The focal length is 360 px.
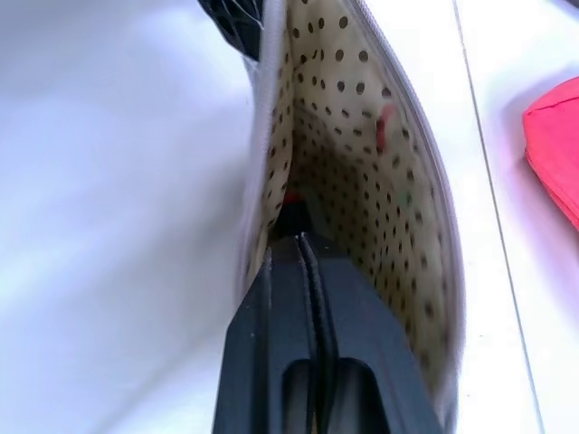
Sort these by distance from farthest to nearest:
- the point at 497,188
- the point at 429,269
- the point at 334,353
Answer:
the point at 497,188
the point at 429,269
the point at 334,353

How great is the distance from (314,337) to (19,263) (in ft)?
0.513

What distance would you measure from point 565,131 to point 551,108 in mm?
22

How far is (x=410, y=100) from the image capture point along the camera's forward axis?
0.086 m

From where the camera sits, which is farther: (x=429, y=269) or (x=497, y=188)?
(x=497, y=188)

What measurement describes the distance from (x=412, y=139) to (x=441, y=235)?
0.080 feet

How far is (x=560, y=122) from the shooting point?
278mm

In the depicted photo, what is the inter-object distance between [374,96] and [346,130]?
1.9cm

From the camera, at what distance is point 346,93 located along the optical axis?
0.336ft

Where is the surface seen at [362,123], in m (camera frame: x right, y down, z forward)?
(0.023, -0.027, 0.105)

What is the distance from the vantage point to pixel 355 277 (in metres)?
0.071

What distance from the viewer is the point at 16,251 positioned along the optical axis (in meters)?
0.158

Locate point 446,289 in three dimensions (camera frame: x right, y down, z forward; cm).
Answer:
(3.7, 1.7, 8.1)

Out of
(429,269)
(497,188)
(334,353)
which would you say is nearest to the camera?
(334,353)

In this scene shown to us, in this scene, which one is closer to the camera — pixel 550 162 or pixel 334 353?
pixel 334 353

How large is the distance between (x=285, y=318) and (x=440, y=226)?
4.4cm

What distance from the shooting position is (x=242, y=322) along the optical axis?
0.064 m

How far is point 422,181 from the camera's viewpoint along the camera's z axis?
0.086 metres

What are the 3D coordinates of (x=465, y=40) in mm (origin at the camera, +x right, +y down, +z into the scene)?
(169, -164, 329)

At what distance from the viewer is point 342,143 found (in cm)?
12.0

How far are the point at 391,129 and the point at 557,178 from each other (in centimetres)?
26.6

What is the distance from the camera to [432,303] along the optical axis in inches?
3.26
